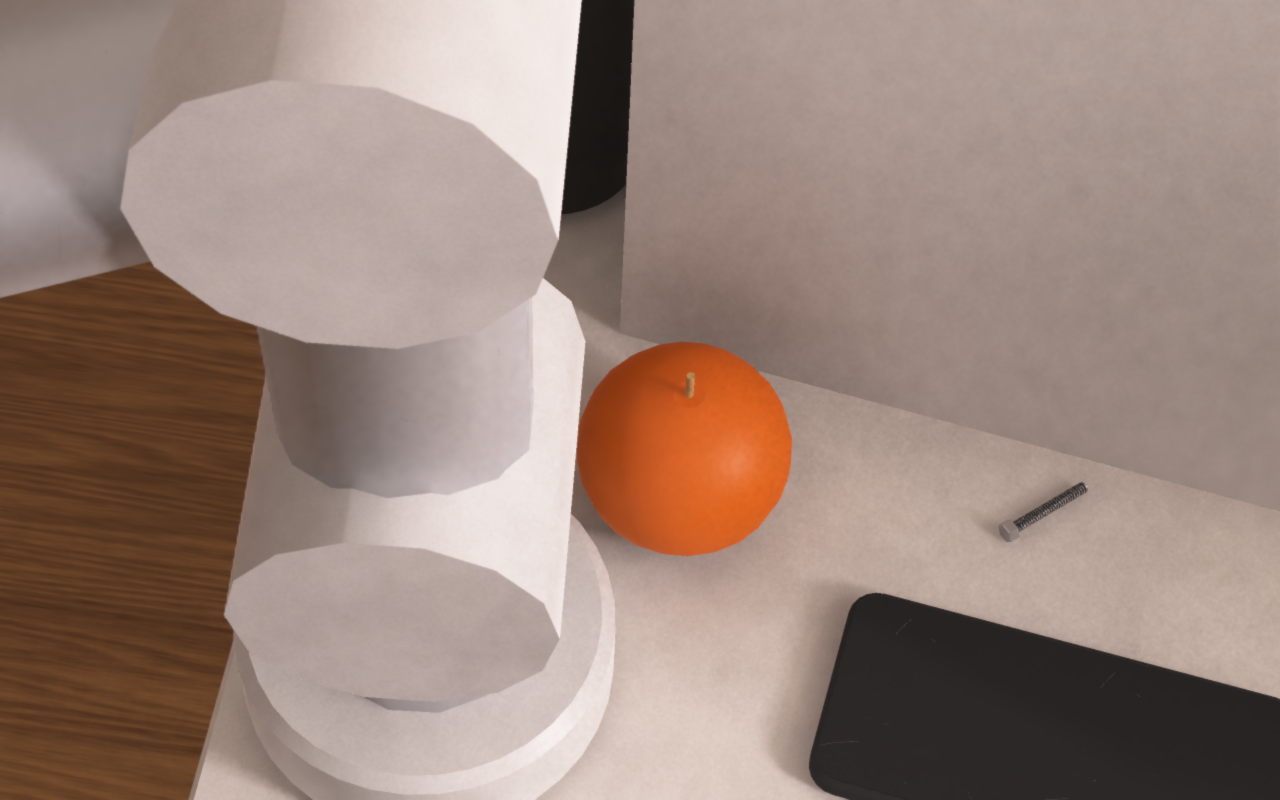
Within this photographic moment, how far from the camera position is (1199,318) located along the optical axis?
0.70 meters

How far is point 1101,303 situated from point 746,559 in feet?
0.45

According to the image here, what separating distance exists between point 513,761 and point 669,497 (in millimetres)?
92

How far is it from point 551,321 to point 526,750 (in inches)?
5.07

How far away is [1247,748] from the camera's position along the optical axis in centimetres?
70.9

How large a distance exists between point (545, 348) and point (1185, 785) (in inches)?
9.43

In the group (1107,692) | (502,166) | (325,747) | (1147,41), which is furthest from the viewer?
(1107,692)

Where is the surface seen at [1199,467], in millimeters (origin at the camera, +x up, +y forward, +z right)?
(-22, 758, 179)

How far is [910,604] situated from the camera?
0.73 m

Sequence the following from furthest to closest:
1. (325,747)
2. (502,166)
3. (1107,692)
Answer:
(1107,692), (325,747), (502,166)

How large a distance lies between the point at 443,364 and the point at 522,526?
0.233ft

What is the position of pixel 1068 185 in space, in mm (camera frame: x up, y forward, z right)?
(60, 668, 121)

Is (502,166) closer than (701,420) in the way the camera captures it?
Yes

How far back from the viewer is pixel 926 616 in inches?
28.74

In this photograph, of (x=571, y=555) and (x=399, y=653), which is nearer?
(x=399, y=653)

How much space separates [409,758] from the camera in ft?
2.20

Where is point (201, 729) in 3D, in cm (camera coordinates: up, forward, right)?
(-21.9, 157.6, -29.2)

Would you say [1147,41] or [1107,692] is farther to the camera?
[1107,692]

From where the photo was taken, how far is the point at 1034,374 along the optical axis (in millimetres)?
744

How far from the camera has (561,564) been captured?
24.06 inches

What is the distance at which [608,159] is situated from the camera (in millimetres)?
799

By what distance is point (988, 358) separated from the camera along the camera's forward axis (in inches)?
29.32

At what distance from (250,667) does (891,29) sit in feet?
0.84
